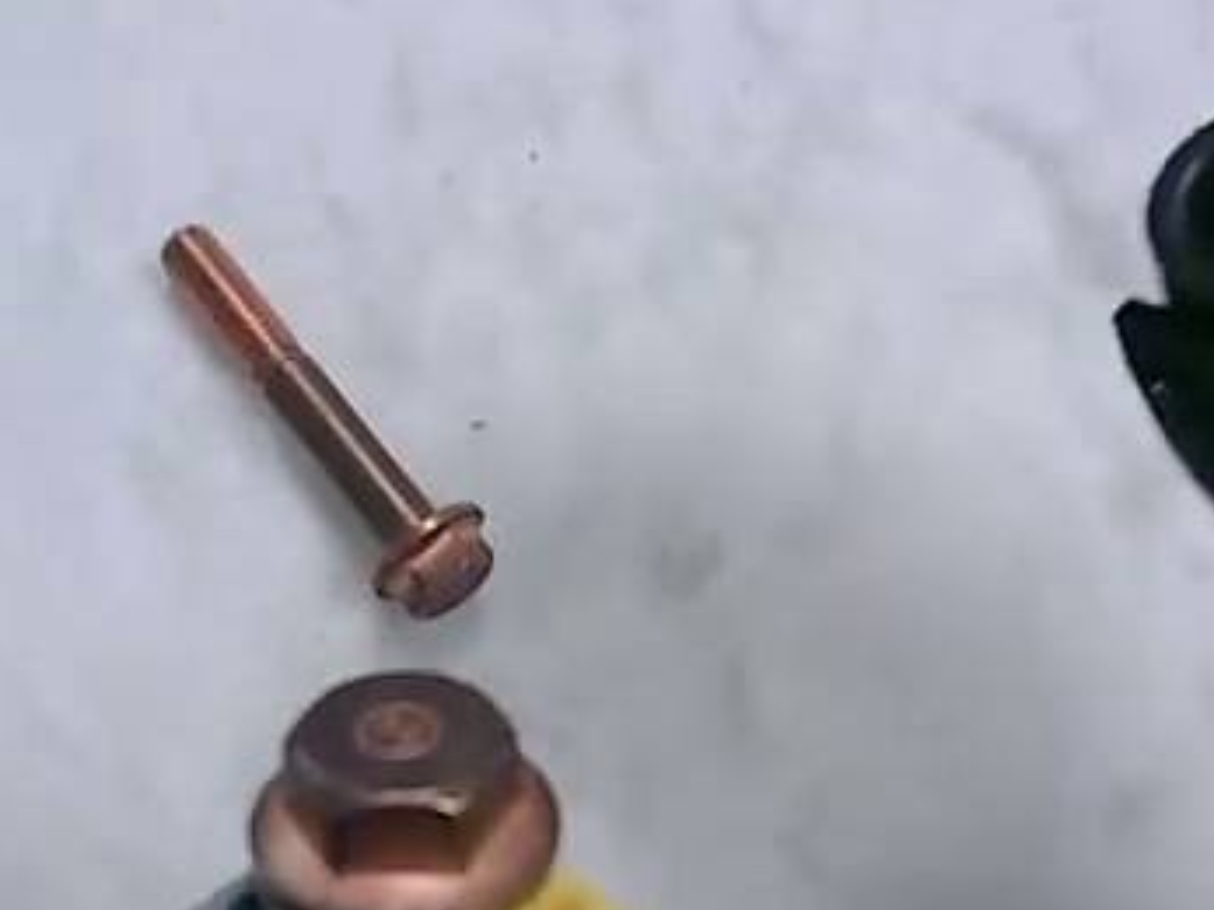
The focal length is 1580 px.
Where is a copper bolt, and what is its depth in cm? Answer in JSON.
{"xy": [435, 561], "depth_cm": 23.2}
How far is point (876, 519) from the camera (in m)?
0.237
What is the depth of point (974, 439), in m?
0.236
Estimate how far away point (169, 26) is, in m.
0.259
